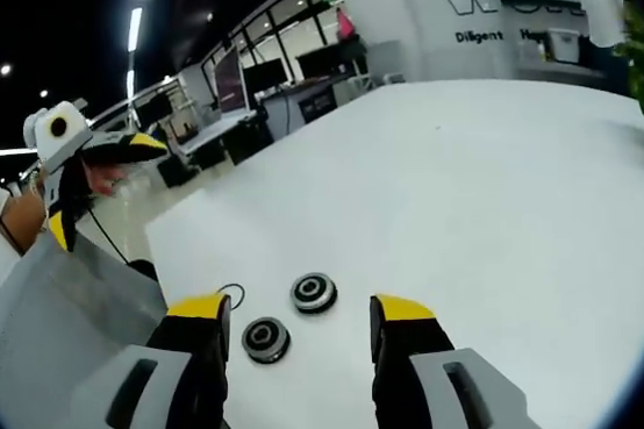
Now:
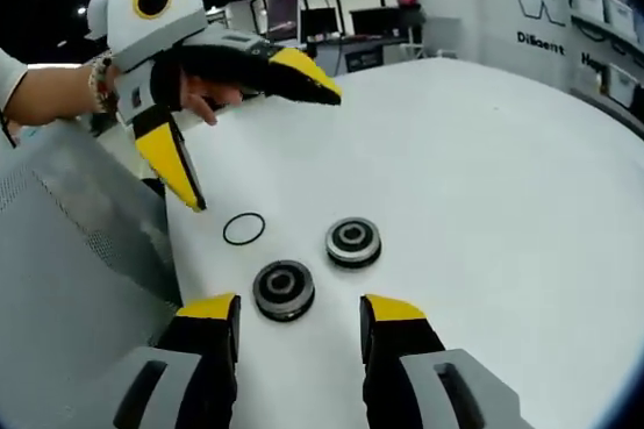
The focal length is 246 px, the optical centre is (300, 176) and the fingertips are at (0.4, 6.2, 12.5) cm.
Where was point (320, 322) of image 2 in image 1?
[298, 358]
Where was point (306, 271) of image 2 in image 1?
[279, 323]
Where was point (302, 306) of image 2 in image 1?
[281, 348]
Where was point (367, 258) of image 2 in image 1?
[326, 303]
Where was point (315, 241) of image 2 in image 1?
[283, 297]
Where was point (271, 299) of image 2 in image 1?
[256, 348]
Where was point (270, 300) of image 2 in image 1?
[255, 349]
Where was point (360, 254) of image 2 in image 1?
[320, 300]
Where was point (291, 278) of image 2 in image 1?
[268, 330]
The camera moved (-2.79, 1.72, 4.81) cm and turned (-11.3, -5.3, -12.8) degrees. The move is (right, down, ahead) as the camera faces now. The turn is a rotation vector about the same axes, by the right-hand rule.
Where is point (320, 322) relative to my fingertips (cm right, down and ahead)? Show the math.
Match in image 1: (298, 358)
Lens distortion: too large to triangulate
Estimated depth ≈ 14.1 cm
Right of the camera ≈ 1.3 cm
Down from the camera ≈ 9.6 cm
From the fingertips = (right, down, depth) − fingertips = (1.3, 9.6, 14.1) − (0.4, 6.2, 12.5) = (0.9, 3.4, 1.6) cm
Between the fingers? no
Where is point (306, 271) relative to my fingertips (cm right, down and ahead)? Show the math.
Match in image 1: (279, 323)
Lens distortion: too large to triangulate
Estimated depth ≈ 15.8 cm
Right of the camera ≈ 0.4 cm
Down from the camera ≈ 6.4 cm
From the fingertips = (right, down, depth) − fingertips = (0.4, 6.4, 15.8) − (0.4, 6.2, 12.5) = (0.0, 0.2, 3.3) cm
Between the fingers? no
